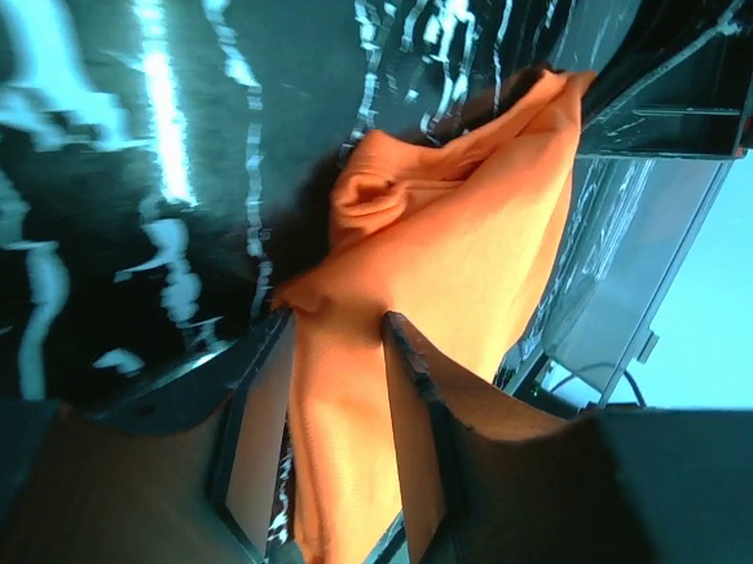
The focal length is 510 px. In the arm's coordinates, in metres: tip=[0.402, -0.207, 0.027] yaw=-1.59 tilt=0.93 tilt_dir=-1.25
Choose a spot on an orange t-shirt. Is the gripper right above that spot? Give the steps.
Orange t-shirt: pixel (469, 228)
Going straight down, the gripper lands at: (334, 323)
Error right in the image ≈ 0.062 m
Error up in the image ≈ 0.009 m
Image right, in the arm's axes = (cos(yaw), sin(yaw)) = (cos(-1.59), sin(-1.59)) = (-0.019, -1.000)
Image up, in the arm's axes = (-sin(yaw), cos(yaw)) = (1.000, -0.019)
Move = error right × image right + error up × image up = 0.062 × (-0.019, -1.000) + 0.009 × (1.000, -0.019) = (0.008, -0.062) m
Goal = tip + move = (0.402, -0.207) + (0.008, -0.062) = (0.410, -0.269) m
Length of the move = √(0.008² + (-0.062)²) = 0.063 m
Lined up (within 0.02 m)? 0.063 ≥ 0.02, so no
